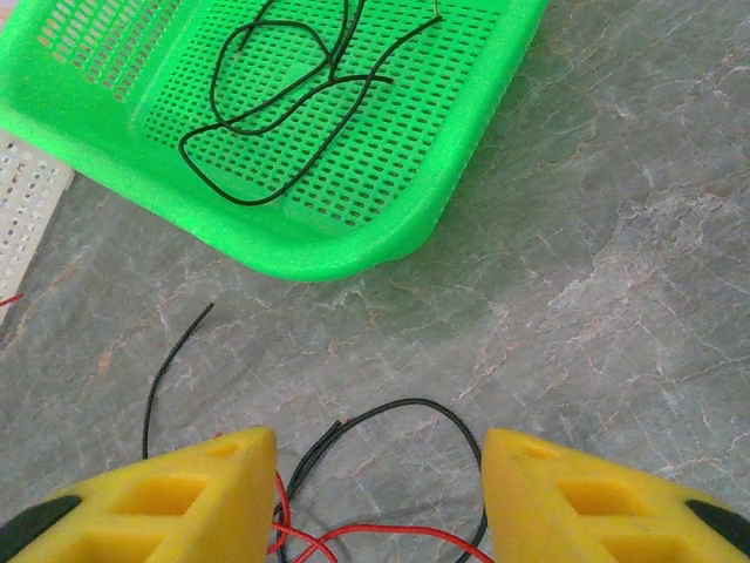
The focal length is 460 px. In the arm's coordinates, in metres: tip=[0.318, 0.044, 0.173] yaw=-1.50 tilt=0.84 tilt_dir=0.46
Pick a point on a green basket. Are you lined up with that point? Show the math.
Green basket: at (106, 79)
Where the gripper would land if lowered straight down: (502, 432)
Offset right in the image ≈ -0.296 m
Offset up in the image ≈ 0.280 m
Image right, in the arm's axes = (cos(yaw), sin(yaw)) = (cos(-1.50), sin(-1.50)) = (0.071, -0.997)
Image up, in the arm's axes = (-sin(yaw), cos(yaw)) = (0.997, 0.071)
Move = offset right · image right + offset up · image up = -0.296 · (0.071, -0.997) + 0.280 · (0.997, 0.071) = (0.258, 0.315) m
New position = tip + move = (0.318, 0.044) + (0.258, 0.315) = (0.576, 0.359) m
Length of the move = √(0.258² + 0.315²) = 0.407 m
Lined up (within 0.02 m)? 0.407 ≥ 0.02, so no
